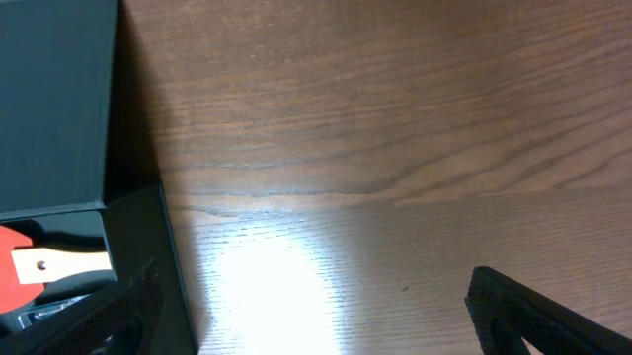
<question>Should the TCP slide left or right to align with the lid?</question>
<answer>From the hand's current position, the lid is to the left.</answer>
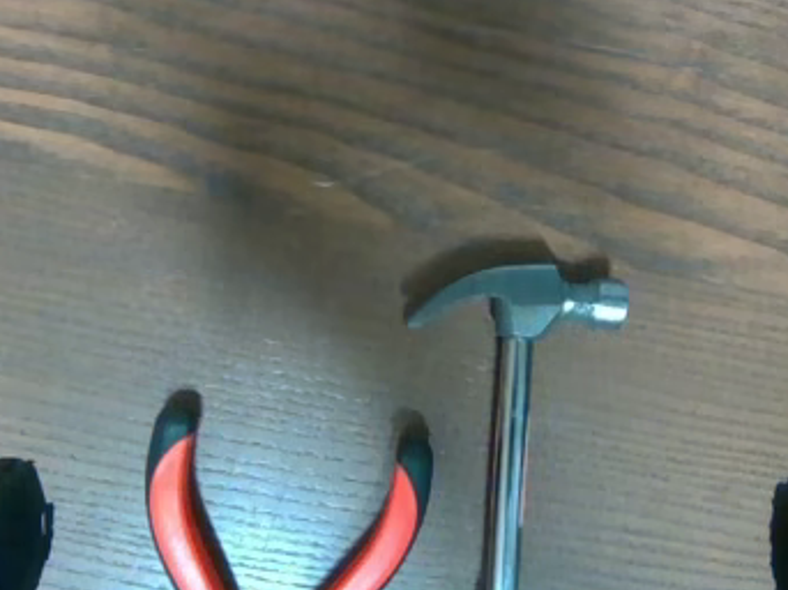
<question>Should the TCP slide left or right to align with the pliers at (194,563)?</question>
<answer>From the hand's current position, the pliers at (194,563) is to the left.</answer>
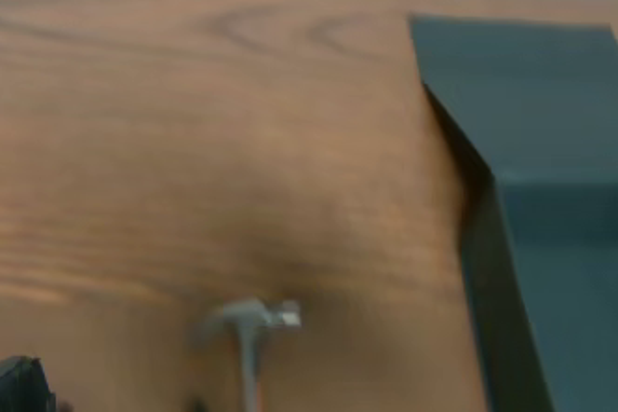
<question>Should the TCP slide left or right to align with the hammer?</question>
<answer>From the hand's current position, the hammer is to the left.</answer>
